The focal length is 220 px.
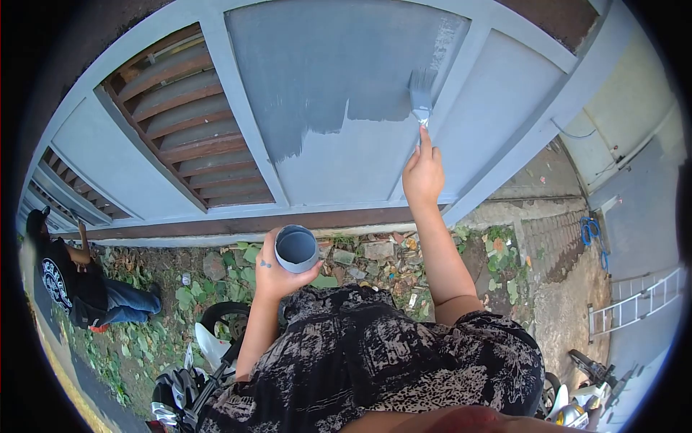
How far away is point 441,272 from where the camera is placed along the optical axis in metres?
0.405

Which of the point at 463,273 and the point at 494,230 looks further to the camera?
the point at 494,230

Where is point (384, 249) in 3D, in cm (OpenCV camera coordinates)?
(18.0, 21.8, 136.8)

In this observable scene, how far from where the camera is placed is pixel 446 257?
40.2 cm

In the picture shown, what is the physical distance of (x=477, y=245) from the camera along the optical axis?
1599 millimetres

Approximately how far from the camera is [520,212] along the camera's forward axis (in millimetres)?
1704

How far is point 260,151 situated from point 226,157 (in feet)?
0.603

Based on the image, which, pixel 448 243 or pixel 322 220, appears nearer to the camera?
pixel 448 243

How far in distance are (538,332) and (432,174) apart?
232.6cm

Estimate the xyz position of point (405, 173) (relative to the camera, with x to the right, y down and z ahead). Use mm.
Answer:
(99, -80, 426)

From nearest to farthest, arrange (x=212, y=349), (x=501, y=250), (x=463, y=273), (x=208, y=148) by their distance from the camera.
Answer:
(x=463, y=273), (x=208, y=148), (x=212, y=349), (x=501, y=250)

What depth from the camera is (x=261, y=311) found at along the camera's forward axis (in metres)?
0.351

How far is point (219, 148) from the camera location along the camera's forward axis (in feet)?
1.840

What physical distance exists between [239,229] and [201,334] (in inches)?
25.96

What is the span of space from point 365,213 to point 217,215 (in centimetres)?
73.1

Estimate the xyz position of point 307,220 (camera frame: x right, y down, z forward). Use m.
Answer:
(-0.258, 0.032, 1.158)

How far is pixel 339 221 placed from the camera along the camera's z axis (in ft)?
3.978

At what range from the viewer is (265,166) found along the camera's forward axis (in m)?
0.632

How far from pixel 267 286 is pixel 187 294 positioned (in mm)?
1490

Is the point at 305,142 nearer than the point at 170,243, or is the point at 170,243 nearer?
the point at 305,142

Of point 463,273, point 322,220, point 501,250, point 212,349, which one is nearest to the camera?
point 463,273

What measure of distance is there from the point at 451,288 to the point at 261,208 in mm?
800

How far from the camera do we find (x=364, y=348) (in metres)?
0.248
